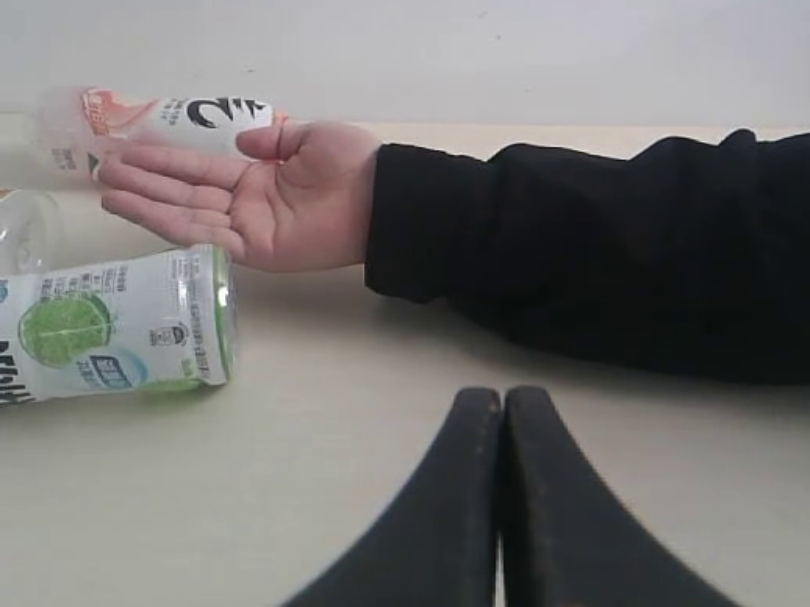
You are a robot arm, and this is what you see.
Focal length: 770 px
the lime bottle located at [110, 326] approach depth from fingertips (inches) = 8.4
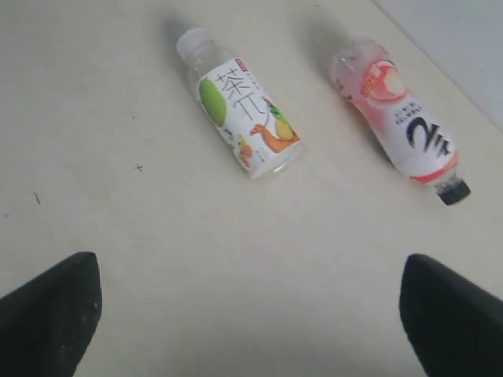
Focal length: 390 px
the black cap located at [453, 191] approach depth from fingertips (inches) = 11.5
